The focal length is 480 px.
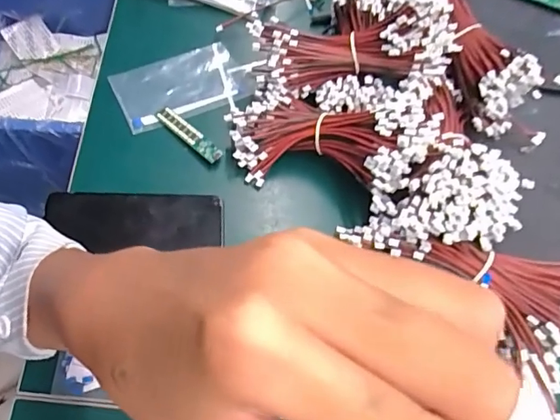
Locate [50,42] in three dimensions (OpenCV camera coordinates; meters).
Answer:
(-0.440, -0.322, 0.846)

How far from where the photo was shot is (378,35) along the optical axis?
1.435 feet

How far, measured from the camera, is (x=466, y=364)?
0.359ft

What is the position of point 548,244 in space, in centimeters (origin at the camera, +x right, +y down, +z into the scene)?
(23.1, 2.9, 47.9)

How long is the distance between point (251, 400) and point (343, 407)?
0.058 feet

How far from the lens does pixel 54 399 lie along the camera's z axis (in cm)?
32.7

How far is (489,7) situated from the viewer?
0.558m

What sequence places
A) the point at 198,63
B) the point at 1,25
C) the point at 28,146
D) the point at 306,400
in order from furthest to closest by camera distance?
the point at 1,25 → the point at 28,146 → the point at 198,63 → the point at 306,400

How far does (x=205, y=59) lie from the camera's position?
1.624 feet

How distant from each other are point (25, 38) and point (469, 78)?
76.8cm

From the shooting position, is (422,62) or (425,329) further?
(422,62)

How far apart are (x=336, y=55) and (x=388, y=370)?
38.7 cm

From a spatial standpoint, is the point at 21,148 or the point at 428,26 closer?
the point at 428,26

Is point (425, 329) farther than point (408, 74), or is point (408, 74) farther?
point (408, 74)

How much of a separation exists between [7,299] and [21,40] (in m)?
0.766

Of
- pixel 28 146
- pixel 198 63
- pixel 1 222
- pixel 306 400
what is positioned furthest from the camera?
pixel 28 146

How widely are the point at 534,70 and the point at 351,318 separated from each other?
0.415 meters

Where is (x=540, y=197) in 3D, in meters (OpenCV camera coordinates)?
(0.232, -0.013, 0.492)

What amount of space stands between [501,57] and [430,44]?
0.211 ft

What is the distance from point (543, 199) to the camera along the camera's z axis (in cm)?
49.3

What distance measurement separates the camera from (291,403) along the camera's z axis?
9.7 cm

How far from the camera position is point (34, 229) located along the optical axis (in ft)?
0.903

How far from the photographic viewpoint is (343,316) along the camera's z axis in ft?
0.350
